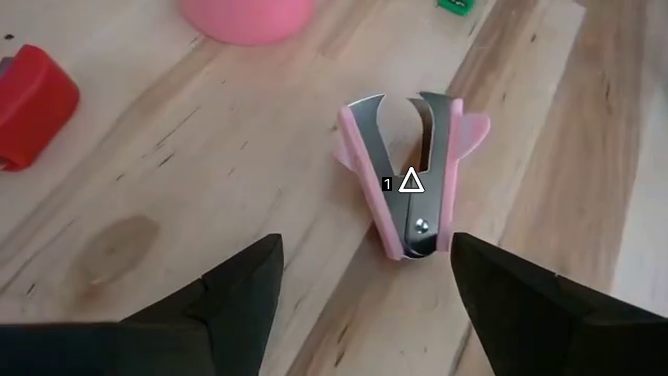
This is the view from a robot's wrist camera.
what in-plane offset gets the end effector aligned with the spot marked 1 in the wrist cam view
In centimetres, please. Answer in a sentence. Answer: 1.4 centimeters to the right and 1.8 centimeters up should do it.
